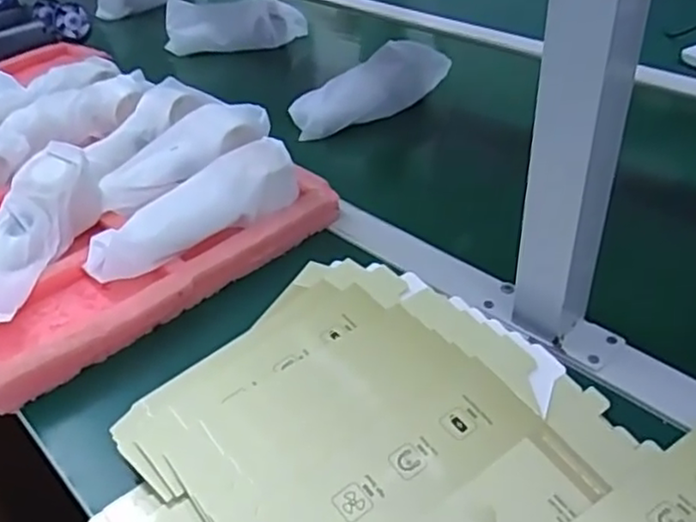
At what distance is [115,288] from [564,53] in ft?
1.232

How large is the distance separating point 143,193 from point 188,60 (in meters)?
0.463

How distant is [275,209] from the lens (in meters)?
0.588

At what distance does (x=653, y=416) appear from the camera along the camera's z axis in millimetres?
440

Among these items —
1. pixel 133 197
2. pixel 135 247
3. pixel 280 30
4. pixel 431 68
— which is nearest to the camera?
pixel 135 247

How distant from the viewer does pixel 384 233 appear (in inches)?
24.17

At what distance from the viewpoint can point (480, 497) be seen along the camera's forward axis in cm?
38.7

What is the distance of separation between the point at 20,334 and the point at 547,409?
385 mm

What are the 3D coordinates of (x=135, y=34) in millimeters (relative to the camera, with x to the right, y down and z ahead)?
(-378, -402, 1180)

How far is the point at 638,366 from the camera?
474mm

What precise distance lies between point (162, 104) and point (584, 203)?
0.441 metres

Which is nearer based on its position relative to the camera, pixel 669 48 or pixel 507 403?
pixel 507 403

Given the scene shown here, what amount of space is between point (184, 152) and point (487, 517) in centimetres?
41.0

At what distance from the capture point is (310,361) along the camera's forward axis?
454 millimetres

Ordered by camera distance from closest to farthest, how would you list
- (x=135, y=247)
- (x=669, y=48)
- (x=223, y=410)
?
(x=223, y=410) < (x=135, y=247) < (x=669, y=48)

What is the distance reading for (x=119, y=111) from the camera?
72.3 cm

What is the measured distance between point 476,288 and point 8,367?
1.160 ft

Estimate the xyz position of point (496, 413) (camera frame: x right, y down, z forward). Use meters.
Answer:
(0.091, 0.094, 0.423)

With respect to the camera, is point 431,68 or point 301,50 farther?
point 301,50

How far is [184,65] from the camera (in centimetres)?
100.5

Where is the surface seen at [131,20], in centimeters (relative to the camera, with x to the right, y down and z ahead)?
(-37.9, -42.2, 116.5)

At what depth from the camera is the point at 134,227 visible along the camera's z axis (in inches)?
20.44

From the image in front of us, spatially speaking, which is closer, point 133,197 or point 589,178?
point 589,178
